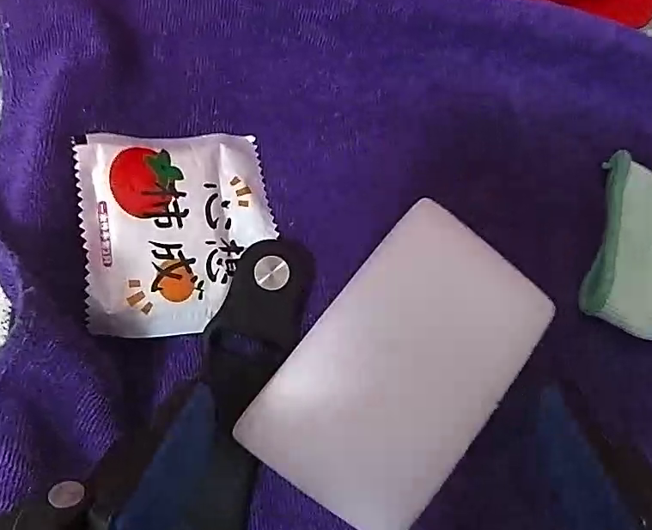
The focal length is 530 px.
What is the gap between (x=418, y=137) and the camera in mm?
182

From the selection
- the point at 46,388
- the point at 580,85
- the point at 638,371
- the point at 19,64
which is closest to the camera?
the point at 46,388

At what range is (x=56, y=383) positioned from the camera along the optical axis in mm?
118

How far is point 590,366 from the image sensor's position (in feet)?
0.536

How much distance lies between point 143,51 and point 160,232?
0.064 meters

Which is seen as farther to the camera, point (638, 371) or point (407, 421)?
point (638, 371)

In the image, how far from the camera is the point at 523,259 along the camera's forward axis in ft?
0.570

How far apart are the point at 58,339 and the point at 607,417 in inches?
6.75

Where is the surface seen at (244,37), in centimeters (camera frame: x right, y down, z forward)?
(-2.9, -7.7, 16.8)

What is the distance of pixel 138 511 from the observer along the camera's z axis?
7.7cm

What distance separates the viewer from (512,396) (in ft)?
0.522

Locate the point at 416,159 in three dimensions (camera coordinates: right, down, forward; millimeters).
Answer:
(31, -37, 180)

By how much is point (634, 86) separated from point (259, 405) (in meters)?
0.194

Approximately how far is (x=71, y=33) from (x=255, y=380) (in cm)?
12.3

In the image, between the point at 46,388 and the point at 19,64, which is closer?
the point at 46,388

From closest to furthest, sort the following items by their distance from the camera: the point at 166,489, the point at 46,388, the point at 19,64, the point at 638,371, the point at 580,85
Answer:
the point at 166,489 → the point at 46,388 → the point at 19,64 → the point at 638,371 → the point at 580,85

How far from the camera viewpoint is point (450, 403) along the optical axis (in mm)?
127

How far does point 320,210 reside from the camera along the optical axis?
171mm

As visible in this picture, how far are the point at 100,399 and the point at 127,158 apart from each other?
69mm

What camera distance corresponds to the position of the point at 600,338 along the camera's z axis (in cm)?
16.6

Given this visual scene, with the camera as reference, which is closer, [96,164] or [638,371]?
[96,164]

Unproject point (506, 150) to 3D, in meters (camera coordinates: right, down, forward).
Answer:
(0.067, -0.043, 0.185)

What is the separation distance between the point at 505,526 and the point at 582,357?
0.208 ft
